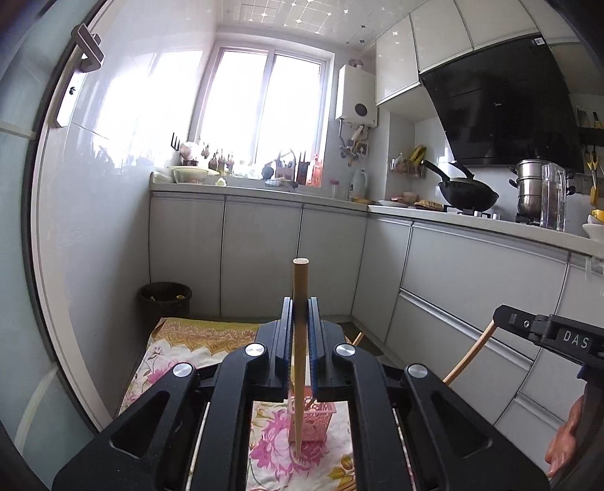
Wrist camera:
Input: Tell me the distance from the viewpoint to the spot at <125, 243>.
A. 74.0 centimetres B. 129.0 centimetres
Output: A
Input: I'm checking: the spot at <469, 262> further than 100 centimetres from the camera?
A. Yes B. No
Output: B
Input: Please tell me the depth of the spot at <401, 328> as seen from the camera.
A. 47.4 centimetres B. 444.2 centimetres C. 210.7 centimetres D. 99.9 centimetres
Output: D
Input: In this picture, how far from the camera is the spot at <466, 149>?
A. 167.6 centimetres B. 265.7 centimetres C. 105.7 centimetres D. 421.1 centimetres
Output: C
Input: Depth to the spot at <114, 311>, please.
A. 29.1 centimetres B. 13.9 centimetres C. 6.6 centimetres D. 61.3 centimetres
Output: D
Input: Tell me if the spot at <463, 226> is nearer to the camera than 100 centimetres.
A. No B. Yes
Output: B
